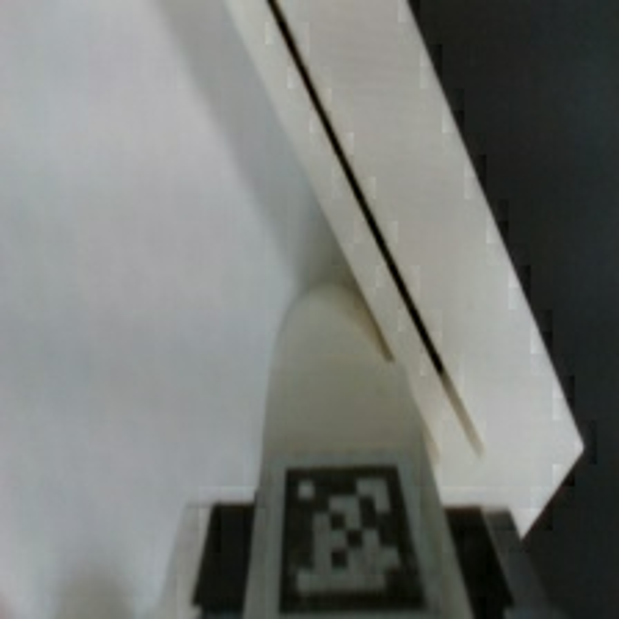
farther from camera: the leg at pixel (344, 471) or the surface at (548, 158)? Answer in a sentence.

That's the surface at (548, 158).

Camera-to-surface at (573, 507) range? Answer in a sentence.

The camera is 0.147 m from the surface at (573, 507).

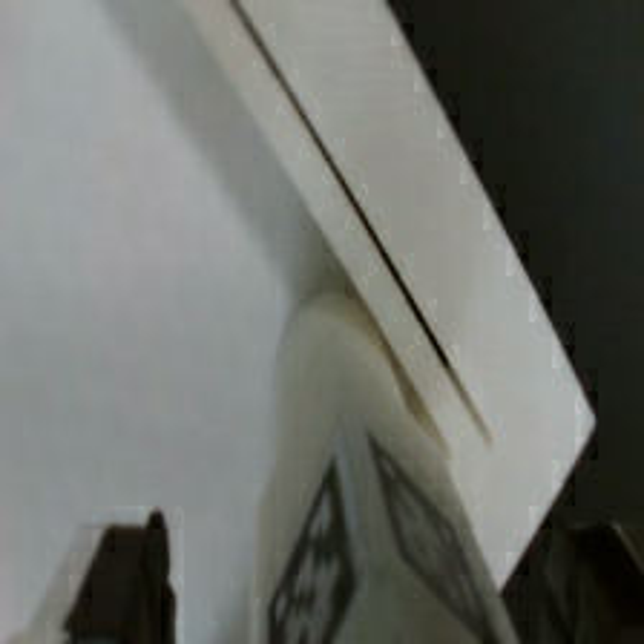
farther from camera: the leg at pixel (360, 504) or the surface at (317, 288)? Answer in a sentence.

That's the surface at (317, 288).

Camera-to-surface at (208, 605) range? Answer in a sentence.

The camera is 0.138 m from the surface at (208, 605).

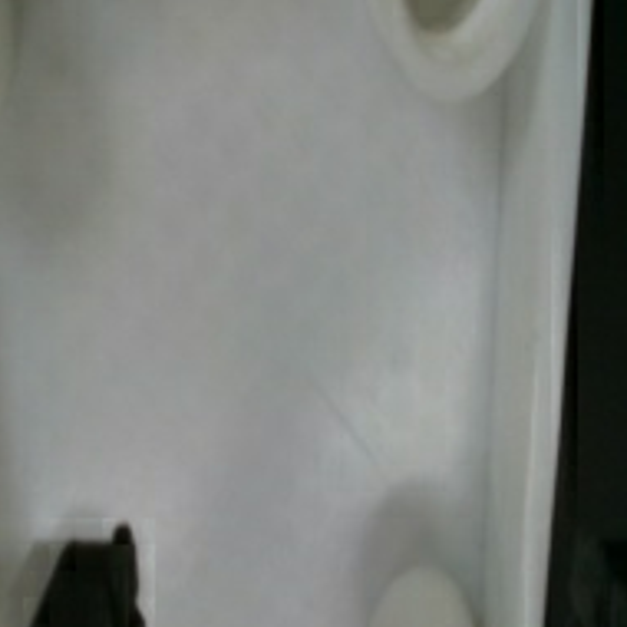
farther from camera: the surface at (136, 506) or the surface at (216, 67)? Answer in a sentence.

That's the surface at (136, 506).

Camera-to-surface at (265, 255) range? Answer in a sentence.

The camera is 0.136 m from the surface at (265, 255).

